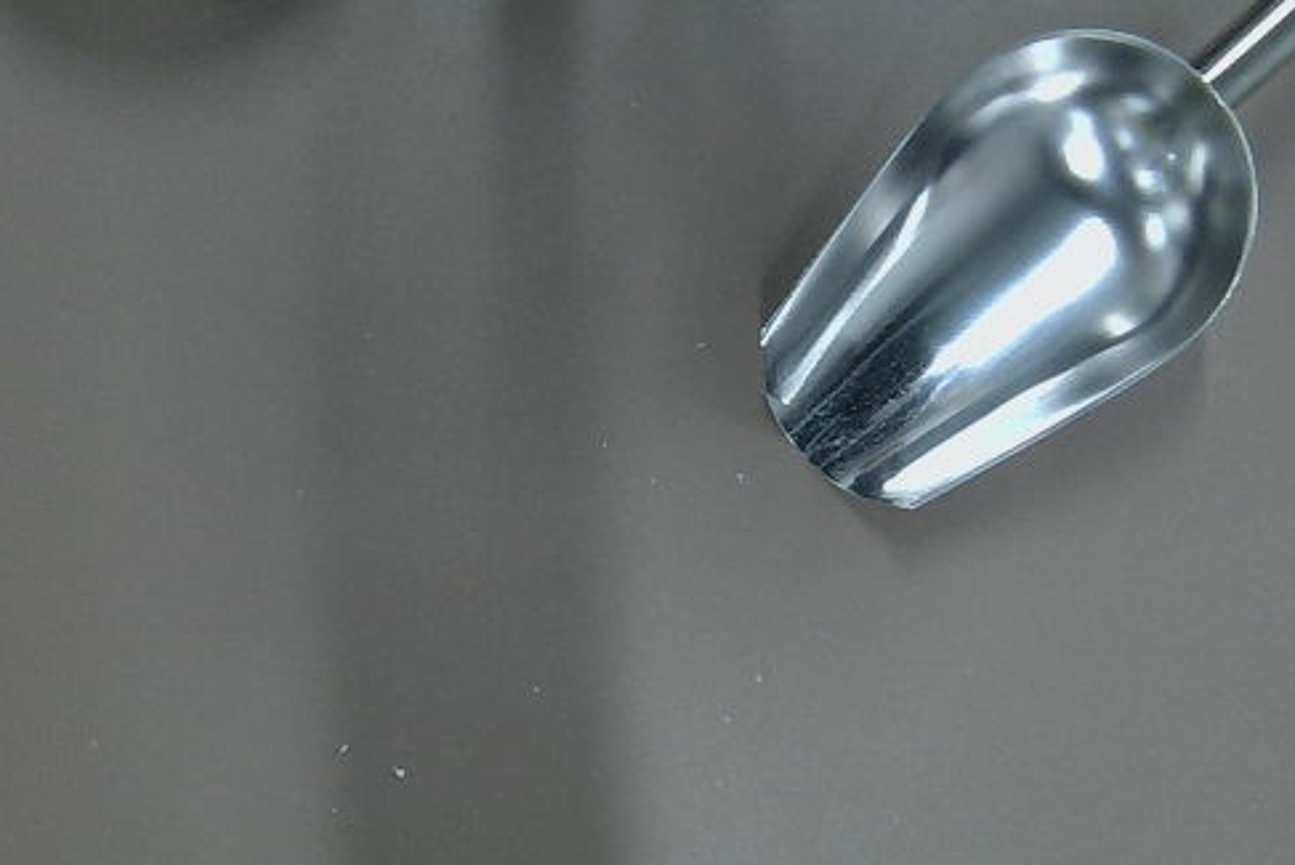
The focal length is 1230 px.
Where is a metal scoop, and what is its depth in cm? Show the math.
Location: (1014, 267)
Edge pixels: (1010, 50), (1238, 278)
Apparent size = sqrt((1238 - 1010)^2 + (278 - 50)^2) = 322 px
True size: about 8.9 cm
Depth = focal length * true size / apparent size = 1230 * 8.9 / 322 = 34.0 cm
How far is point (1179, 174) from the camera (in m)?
0.345
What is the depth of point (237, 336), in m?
0.393
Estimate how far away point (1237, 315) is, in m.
0.377
